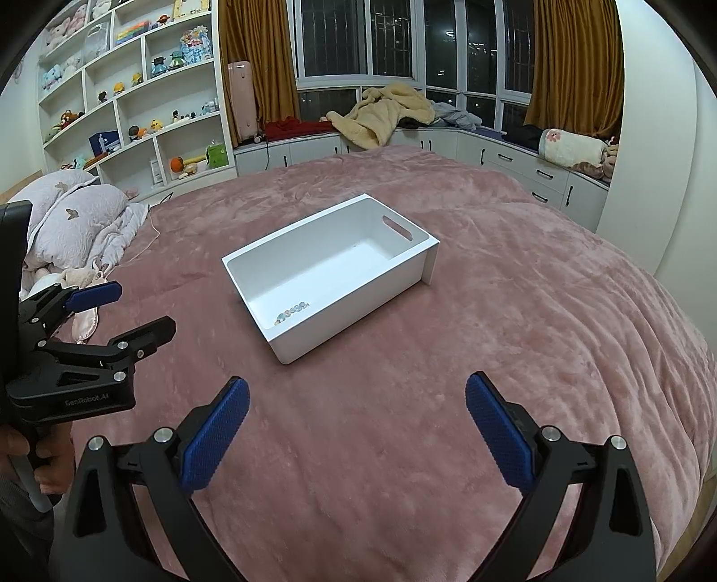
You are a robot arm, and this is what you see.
Query: Which is the closer of the two, the surface at (395,471) or the surface at (479,268)? Answer in a sentence.
Result: The surface at (395,471) is closest.
Query: Measure the surface at (261,316) to the surface at (178,149), straight line. Answer in a sentence.
Result: It's about 127.8 centimeters.
Query: how far is it the surface at (580,284) to the surface at (479,268)
Tell me briefly.
Result: Close to 24.9 centimeters.
Query: Camera-to-surface at (580,284) range? Tell me briefly.
Result: 44.9 centimeters from the camera.
Query: Between the surface at (395,471) and the surface at (354,103), how far is it? Tell me briefly.
Result: About 266.8 centimeters, straight-line.
Query: Is the surface at (354,103) more in the foreground than the surface at (178,149)?
Result: no
Query: please estimate depth for the surface at (261,316)
Answer in a sentence.
Result: The surface at (261,316) sits about 44.2 centimeters away.
